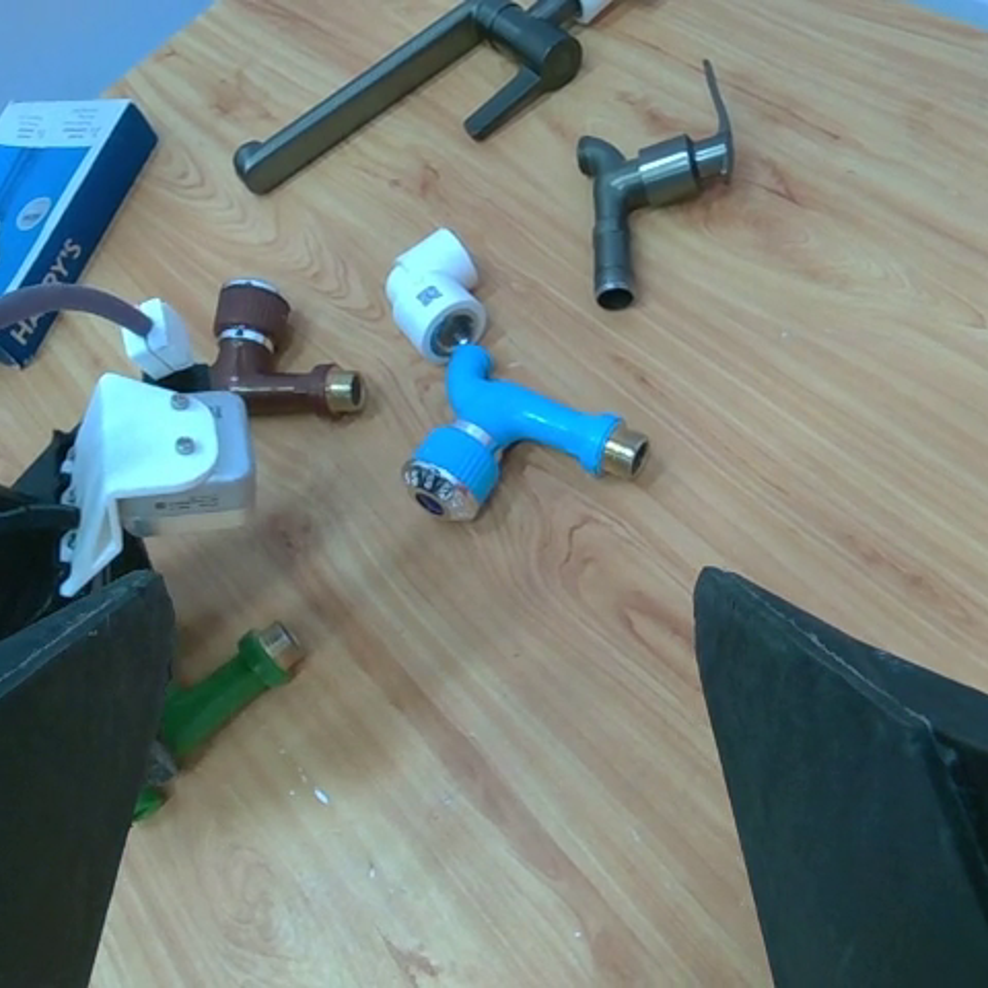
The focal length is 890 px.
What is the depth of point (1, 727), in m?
0.092
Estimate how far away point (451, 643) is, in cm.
38.1
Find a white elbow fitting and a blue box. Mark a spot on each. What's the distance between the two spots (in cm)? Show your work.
White elbow fitting: at (441, 313), depth ≈ 41.7 cm
Blue box: at (48, 180), depth ≈ 56.4 cm
Offset in the image plane ≈ 27.7 cm
Depth offset = 56.4 − 41.7 = 14.7 cm
Straight-line distance = √(offset in the image plane² + depth offset²) = √(27.7² + 14.7²) = 31.4 cm
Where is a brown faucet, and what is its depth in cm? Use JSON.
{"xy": [254, 330], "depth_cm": 46.0}
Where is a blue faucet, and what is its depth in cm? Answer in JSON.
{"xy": [507, 416], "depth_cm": 39.6}
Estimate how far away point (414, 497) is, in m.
0.393
